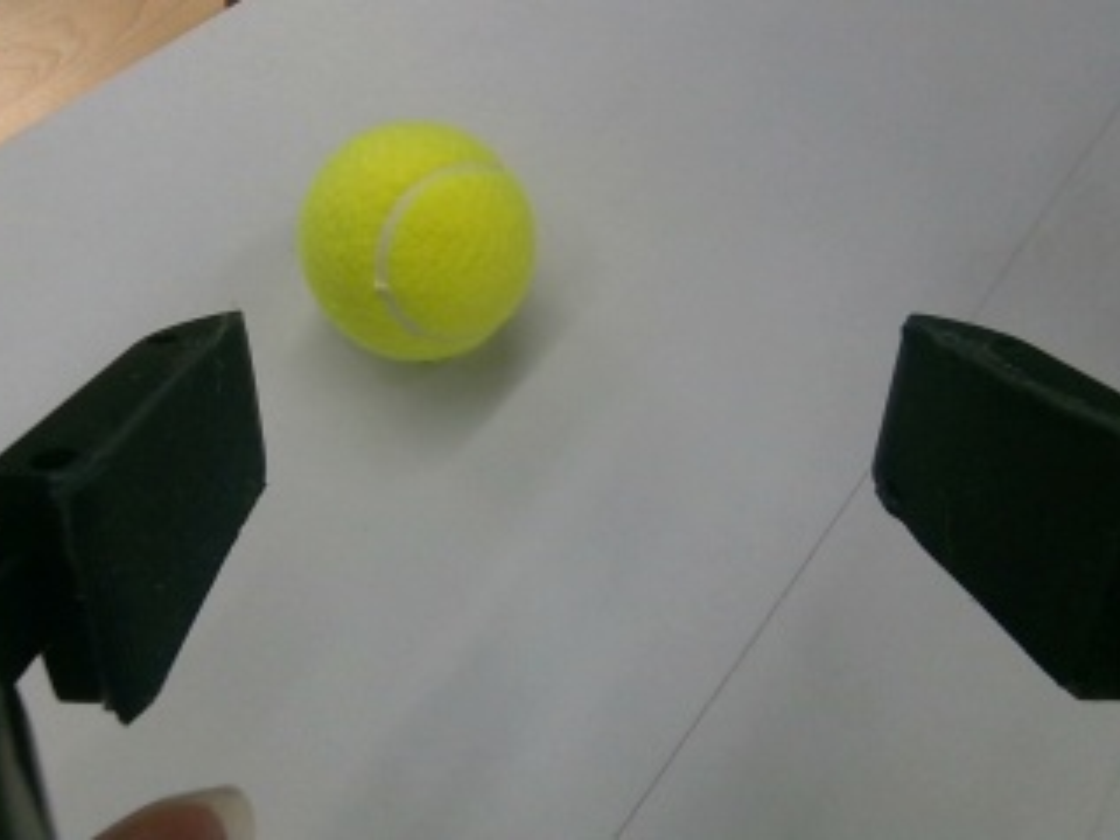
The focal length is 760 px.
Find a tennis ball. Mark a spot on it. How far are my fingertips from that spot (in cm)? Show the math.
Where the fingertips would meet: at (555, 387), depth ~ 10.8 cm
Tennis ball: at (414, 218), depth ~ 18.8 cm
Ahead = object depth - fingertip depth = 18.8 - 10.8 = 8.0 cm
Right of the fingertips ~ -3.1 cm
Down from the fingertips ~ -4.5 cm
Straight-line distance = sqrt(ahead**2 + right**2 + down**2) = sqrt(8.0**2 + (-3.1)**2 + (-4.5)**2) = 9.7 cm
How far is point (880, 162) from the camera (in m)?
0.291
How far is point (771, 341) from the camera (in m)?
0.251
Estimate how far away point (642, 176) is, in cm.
27.9
